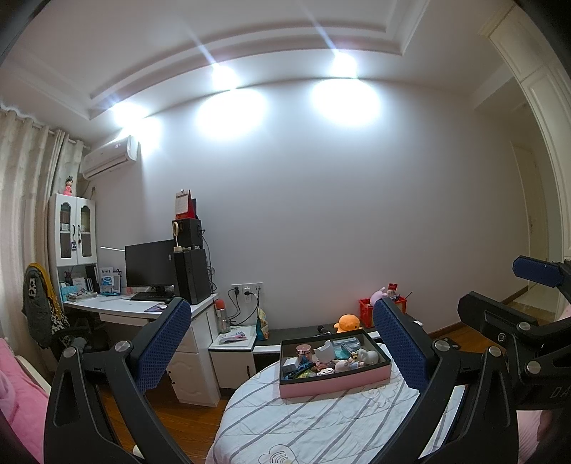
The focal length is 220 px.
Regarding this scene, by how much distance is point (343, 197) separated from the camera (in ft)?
5.286

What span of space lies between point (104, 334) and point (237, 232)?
155.9 cm

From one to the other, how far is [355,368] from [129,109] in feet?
8.518

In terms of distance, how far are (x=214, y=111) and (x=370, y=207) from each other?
159.0 centimetres

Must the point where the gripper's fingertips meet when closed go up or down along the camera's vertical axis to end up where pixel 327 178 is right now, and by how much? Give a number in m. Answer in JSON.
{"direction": "up", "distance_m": 0.463}

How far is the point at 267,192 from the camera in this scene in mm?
1643

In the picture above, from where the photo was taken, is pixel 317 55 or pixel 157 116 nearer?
pixel 317 55

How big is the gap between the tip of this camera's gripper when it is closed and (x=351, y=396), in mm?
449

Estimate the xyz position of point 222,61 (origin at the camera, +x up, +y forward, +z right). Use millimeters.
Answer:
(1405, 1332, -472)

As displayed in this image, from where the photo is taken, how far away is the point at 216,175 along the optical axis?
5.501 ft

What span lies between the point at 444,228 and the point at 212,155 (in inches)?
82.95

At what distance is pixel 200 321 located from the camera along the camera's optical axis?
1.238 meters

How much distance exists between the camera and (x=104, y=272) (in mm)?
1687

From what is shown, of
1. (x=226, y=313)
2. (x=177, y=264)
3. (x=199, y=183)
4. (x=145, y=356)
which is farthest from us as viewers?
(x=199, y=183)

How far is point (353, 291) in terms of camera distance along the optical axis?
1576 millimetres

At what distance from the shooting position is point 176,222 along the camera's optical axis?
136.6 cm

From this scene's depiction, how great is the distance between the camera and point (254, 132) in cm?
167.8

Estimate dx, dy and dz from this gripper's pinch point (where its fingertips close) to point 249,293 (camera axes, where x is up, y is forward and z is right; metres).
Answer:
(-0.403, 1.470, -0.232)

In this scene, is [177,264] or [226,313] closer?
[177,264]

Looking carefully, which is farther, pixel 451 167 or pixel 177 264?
pixel 451 167

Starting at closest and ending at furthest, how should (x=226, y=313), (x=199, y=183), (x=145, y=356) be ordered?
(x=145, y=356), (x=226, y=313), (x=199, y=183)

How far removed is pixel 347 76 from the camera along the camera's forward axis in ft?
5.401

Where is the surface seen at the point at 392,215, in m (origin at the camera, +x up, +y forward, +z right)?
(0.155, 1.585, 0.893)

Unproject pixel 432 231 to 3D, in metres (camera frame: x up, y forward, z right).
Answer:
(0.032, 1.557, 1.308)

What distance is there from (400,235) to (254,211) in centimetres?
116.8

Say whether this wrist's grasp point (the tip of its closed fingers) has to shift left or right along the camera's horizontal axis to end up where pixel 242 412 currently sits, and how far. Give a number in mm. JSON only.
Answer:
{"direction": "left", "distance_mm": 83}

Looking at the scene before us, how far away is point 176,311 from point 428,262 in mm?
1962
